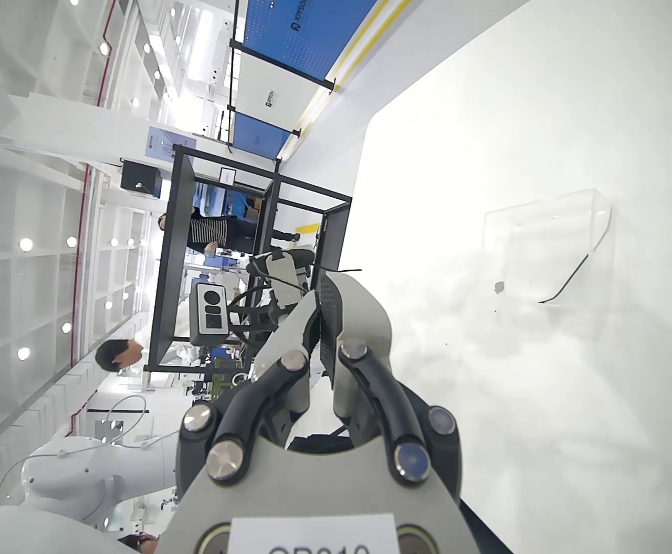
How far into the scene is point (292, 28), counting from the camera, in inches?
85.1 in
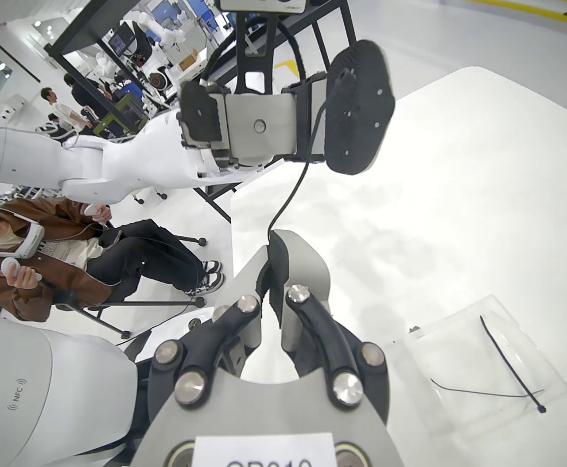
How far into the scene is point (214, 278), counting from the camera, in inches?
42.1 in
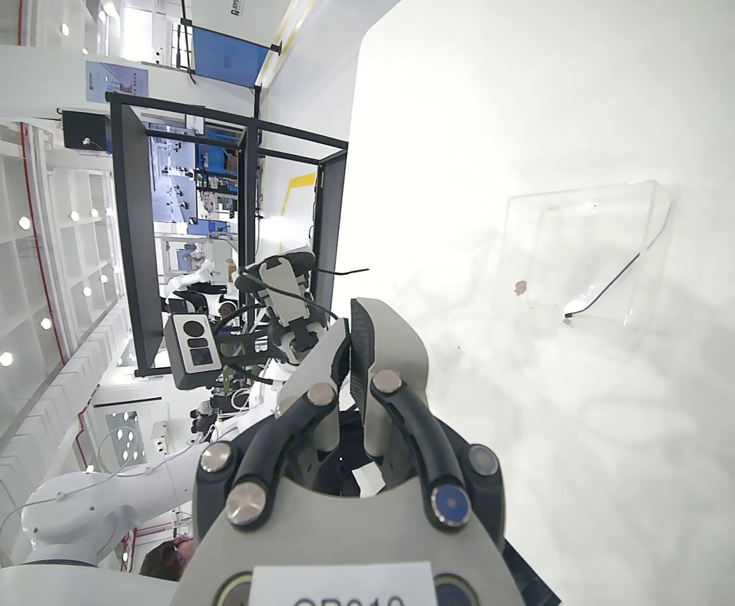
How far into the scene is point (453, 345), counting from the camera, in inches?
13.0 in
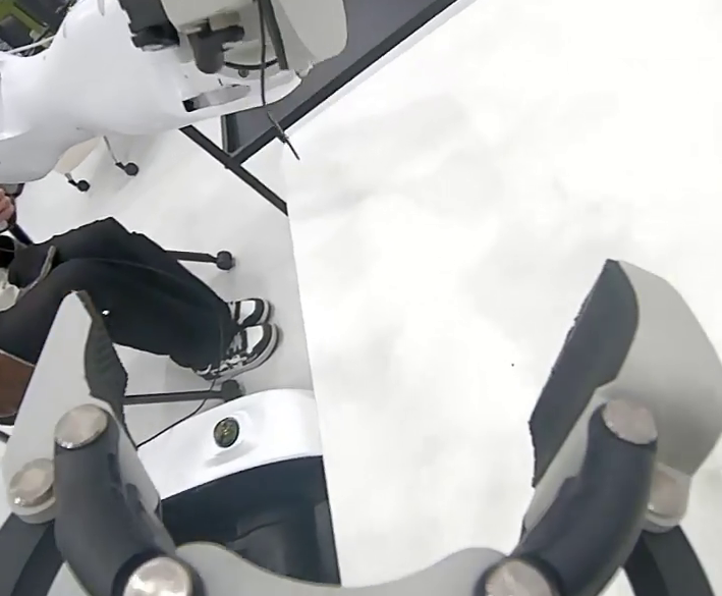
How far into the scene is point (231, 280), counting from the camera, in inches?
52.6 in
